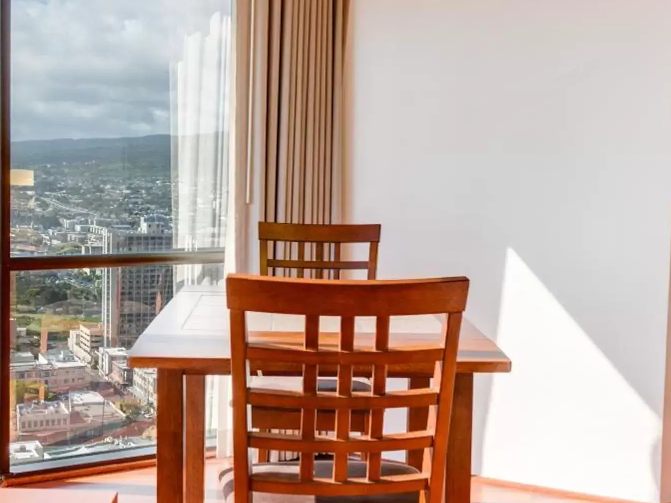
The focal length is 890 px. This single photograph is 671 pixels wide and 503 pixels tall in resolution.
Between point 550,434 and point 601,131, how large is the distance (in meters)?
1.22

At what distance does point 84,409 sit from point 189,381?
1.37m

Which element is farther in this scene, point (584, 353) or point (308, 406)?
point (584, 353)

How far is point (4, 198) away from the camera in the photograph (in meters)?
3.38

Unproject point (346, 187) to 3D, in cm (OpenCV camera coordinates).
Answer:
(5, -29, 399)

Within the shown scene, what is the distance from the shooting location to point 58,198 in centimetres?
355

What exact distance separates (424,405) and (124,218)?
228 cm

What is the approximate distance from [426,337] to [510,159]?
1.54m

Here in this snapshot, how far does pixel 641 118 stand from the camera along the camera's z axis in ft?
11.0

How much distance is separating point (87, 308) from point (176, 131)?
0.84 metres

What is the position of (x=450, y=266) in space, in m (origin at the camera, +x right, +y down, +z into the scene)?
(0.49, 0.06, 3.77)

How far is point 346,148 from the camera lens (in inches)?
156

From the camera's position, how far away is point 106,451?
3.73 meters

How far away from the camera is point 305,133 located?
12.5 feet

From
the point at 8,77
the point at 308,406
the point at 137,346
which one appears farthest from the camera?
the point at 8,77

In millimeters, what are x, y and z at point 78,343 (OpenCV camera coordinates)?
(-1065, 378, 3655)

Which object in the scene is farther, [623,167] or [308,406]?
[623,167]

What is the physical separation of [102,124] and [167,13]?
0.55 meters

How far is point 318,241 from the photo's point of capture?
10.3 feet

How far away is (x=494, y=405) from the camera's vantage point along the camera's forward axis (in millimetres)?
3670

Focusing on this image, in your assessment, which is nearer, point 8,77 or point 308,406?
point 308,406

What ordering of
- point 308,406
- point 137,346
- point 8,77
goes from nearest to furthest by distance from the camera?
point 308,406, point 137,346, point 8,77

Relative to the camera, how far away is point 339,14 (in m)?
3.86
